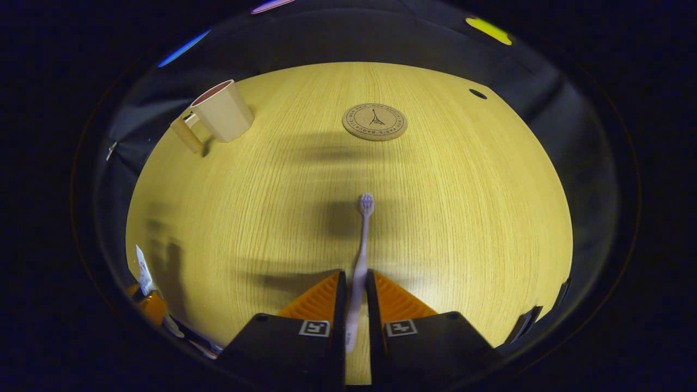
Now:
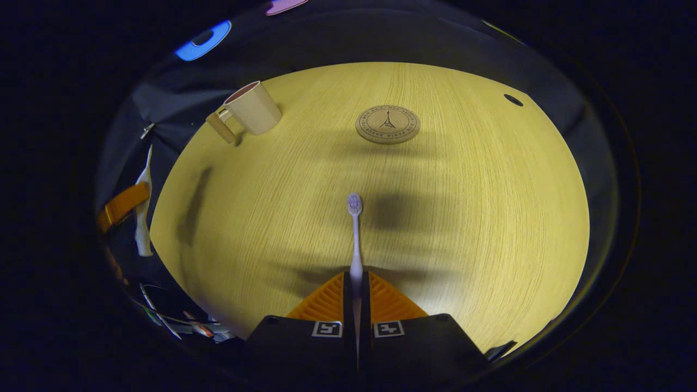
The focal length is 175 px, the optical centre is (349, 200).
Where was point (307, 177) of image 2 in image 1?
[301, 182]
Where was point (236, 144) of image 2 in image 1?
[203, 153]
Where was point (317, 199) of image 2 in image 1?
[320, 204]
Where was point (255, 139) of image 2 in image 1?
[225, 147]
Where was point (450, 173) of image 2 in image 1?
[444, 165]
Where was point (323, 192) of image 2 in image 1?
[325, 196]
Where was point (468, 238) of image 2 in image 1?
[473, 221]
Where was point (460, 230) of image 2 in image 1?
[465, 214]
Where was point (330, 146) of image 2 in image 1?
[320, 146]
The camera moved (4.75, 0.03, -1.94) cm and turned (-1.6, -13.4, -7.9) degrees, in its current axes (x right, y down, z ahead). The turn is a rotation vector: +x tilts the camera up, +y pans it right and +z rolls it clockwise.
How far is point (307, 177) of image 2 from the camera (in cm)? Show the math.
Match in image 1: (301, 182)
Lens distortion: small
With the camera's turn undone = (301, 182) rotated by (1.6, 13.4, 7.9) degrees = (346, 174)
Disparity in x = 346 - 307 = 39 px
Pixels from centre = 346 - 349 = -3 px
Depth = (focal length × move right - pixels from centre × move ahead) / disparity = (175 × 4.75 - (-3) × (-1.94)) / 39 = (831.25 - 5.82) / 39 = 825.43 / 39 = 21.2 cm
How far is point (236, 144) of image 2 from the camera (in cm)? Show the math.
Match in image 1: (203, 153)
Lens distortion: too large to triangulate
Depth by eye ≈ 28.5 cm
